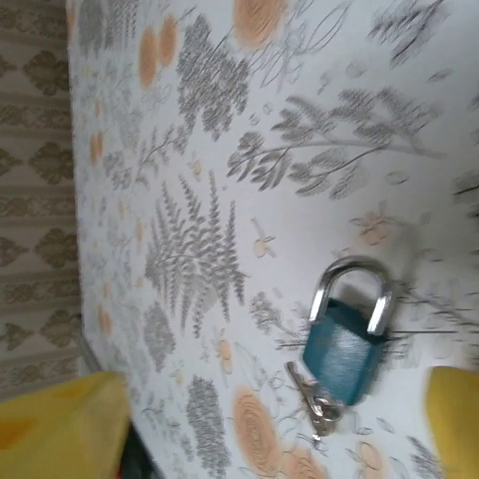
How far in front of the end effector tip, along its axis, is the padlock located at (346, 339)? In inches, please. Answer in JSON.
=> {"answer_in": 0.9}
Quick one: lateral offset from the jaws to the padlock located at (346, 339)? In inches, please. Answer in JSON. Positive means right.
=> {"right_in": 0.8}
